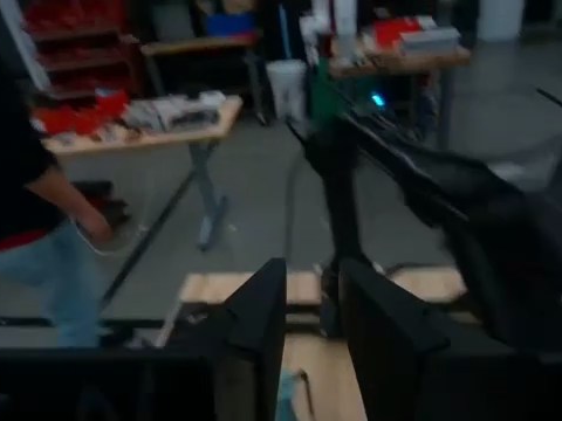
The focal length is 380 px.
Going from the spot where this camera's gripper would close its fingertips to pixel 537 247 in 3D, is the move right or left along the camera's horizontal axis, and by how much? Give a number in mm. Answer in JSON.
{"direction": "right", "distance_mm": 180}

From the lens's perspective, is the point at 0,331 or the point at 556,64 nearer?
the point at 0,331

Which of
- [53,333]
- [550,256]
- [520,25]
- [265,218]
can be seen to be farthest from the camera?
[520,25]

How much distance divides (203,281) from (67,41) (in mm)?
5101

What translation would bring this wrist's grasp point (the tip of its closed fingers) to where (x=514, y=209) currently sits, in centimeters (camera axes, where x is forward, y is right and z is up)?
(19.3, 17.8, 2.1)

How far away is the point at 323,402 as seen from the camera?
639 mm

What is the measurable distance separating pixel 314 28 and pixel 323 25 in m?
0.058

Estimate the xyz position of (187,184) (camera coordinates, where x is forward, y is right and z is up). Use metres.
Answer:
(3.569, -0.875, 0.247)

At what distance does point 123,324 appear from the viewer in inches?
83.18

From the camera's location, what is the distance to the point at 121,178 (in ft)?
12.666

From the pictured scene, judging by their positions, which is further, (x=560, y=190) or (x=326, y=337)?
(x=326, y=337)

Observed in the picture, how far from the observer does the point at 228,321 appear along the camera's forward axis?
0.069 meters

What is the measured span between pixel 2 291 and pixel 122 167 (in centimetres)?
188.5

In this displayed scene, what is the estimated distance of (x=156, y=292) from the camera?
7.565 feet

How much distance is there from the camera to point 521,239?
29.2 centimetres

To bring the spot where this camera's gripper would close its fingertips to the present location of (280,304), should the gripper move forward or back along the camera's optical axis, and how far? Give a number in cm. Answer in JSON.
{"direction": "back", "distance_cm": 2.6}

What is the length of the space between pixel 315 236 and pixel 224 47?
10.472ft

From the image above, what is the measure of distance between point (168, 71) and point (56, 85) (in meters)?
1.502

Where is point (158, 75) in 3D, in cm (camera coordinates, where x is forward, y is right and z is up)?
(478.0, -154.2, 170.2)

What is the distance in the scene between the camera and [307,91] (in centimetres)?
482.4

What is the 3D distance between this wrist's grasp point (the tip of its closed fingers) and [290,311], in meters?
0.737

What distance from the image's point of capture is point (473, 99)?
447.1 centimetres

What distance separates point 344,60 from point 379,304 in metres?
2.413

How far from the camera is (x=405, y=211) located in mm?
2712

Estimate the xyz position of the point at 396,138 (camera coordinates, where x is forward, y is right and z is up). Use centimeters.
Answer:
(43.4, 13.2, 8.3)

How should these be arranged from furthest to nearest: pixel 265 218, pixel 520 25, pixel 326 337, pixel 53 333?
pixel 520 25, pixel 265 218, pixel 53 333, pixel 326 337

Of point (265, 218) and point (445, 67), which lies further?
point (265, 218)
